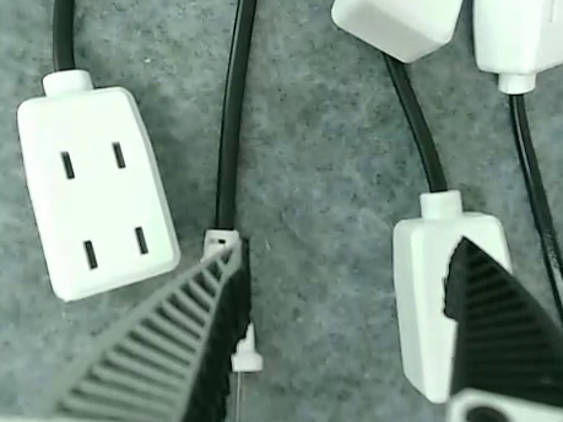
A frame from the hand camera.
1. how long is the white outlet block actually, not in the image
0.050 m
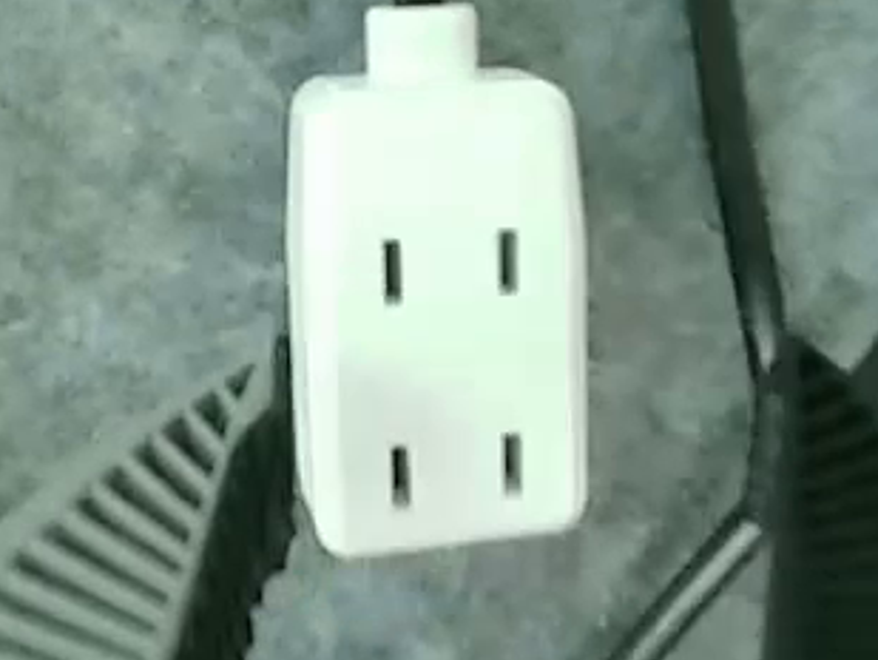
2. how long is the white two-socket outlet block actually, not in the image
0.057 m
